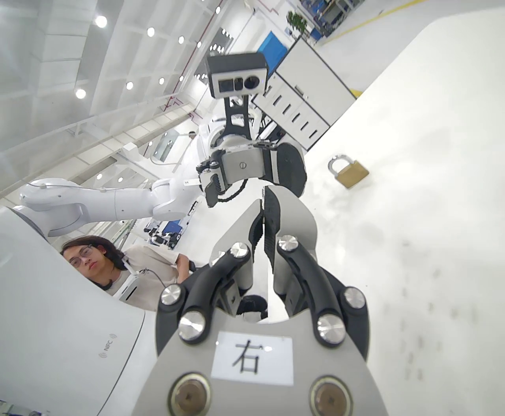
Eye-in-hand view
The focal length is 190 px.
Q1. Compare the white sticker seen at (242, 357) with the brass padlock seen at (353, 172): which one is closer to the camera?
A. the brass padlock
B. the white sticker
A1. B

